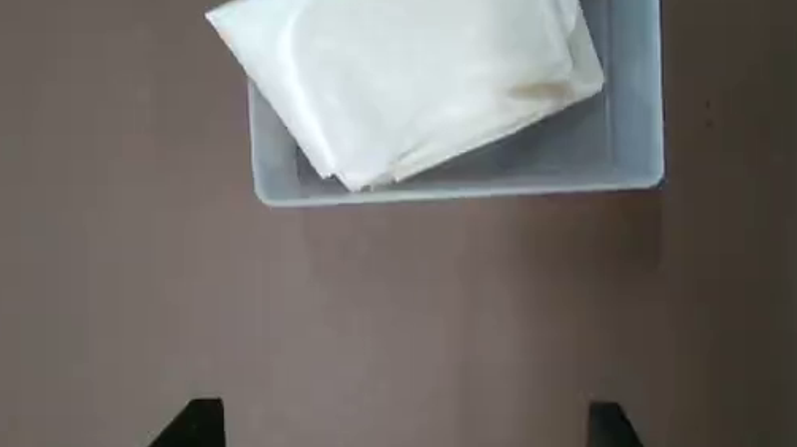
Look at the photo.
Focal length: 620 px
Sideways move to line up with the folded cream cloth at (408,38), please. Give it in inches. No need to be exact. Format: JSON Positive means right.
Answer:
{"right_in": -1}
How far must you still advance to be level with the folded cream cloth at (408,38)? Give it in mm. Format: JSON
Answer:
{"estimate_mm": 338}
